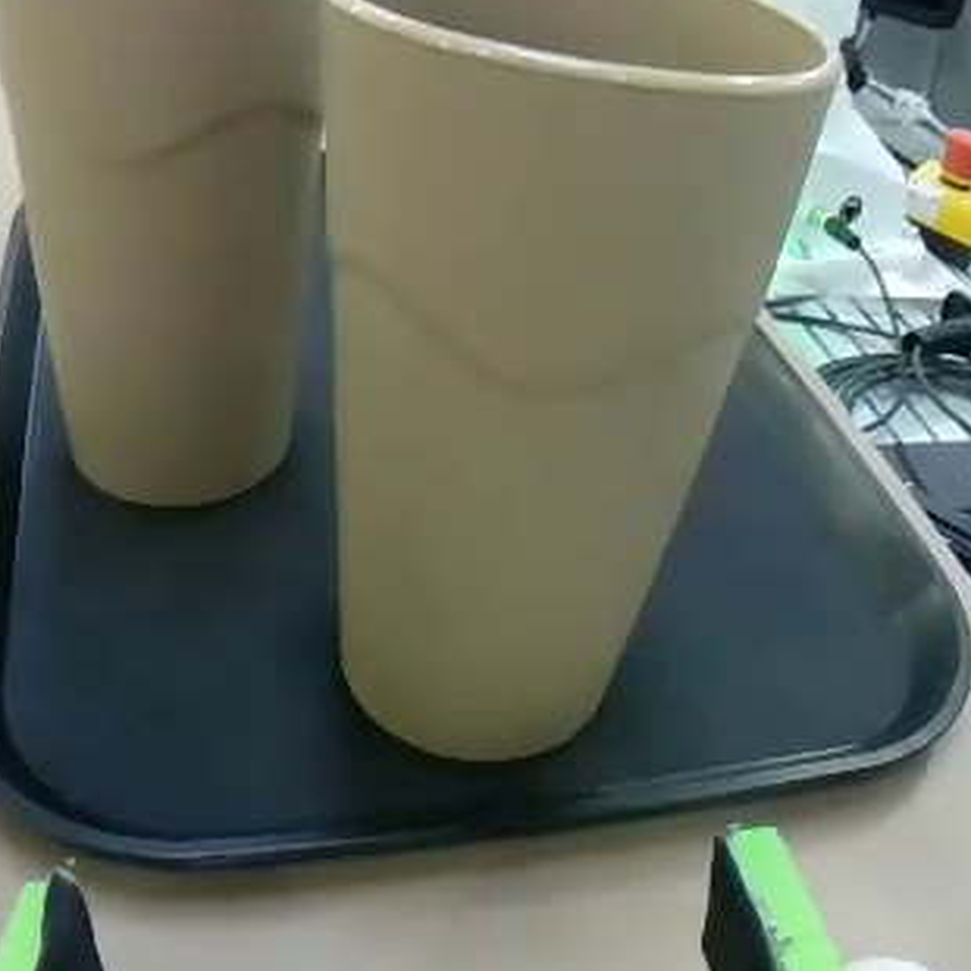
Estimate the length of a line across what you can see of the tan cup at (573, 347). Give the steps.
Actual size ≈ 7.2 cm
Edge pixels: (335, 353), (742, 344)
Size in the image = √((742 - 335)² + (353 - 344)²) = 407 px
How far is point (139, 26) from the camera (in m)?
0.212
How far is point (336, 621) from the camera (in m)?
0.281
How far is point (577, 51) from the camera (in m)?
0.207
